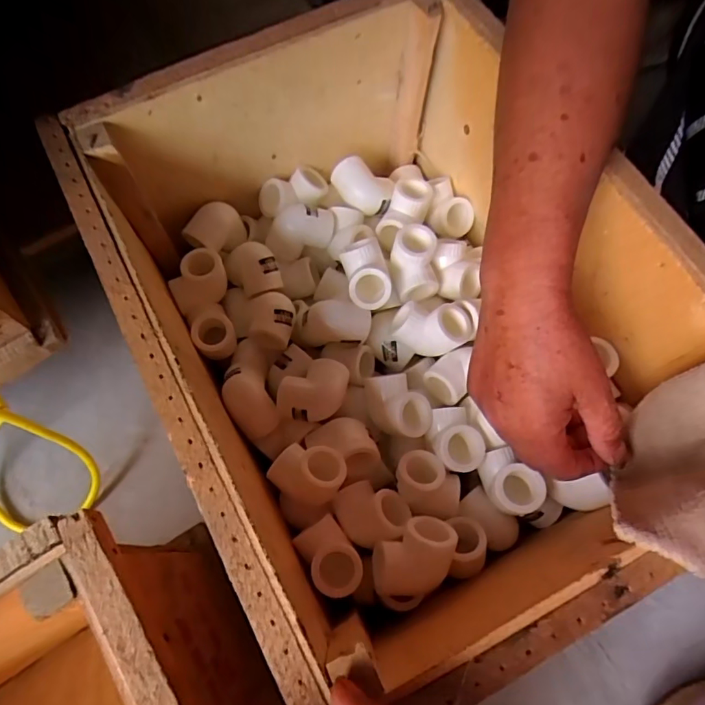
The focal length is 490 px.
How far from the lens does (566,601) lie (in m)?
0.217

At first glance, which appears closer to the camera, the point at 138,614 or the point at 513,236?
the point at 138,614

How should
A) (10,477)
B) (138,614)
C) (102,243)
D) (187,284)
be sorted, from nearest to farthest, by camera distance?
(138,614) < (102,243) < (187,284) < (10,477)

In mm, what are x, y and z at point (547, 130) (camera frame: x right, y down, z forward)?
(107, -121, 278)

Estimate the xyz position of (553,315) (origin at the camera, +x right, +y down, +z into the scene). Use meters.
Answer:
(0.114, -0.020, 0.280)

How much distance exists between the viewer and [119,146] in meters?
0.354

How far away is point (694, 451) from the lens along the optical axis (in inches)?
11.19

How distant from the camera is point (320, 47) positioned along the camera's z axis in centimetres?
37.6

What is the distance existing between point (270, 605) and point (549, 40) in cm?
31.9

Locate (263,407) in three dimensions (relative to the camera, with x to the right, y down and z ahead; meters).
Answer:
(-0.072, 0.045, 0.387)

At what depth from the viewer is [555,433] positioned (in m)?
0.288

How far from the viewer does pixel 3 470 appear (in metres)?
0.488

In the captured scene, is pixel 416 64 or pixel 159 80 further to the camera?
pixel 416 64

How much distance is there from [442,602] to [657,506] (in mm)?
152

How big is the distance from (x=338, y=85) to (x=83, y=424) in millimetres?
412

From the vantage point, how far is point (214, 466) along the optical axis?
0.778 feet

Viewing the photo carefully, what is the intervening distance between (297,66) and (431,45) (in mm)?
103

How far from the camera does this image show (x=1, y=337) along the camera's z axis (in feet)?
1.269

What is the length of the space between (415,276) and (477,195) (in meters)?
0.100

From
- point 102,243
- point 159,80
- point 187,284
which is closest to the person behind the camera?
point 102,243

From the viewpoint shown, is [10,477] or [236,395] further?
[10,477]

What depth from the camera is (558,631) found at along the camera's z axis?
21.3 centimetres

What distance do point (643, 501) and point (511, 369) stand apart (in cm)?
9.7
